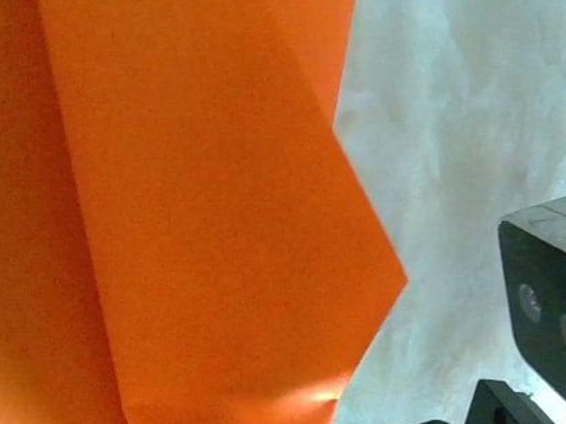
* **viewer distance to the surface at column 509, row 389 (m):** 0.158
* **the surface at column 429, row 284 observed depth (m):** 0.180
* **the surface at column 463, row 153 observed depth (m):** 0.181
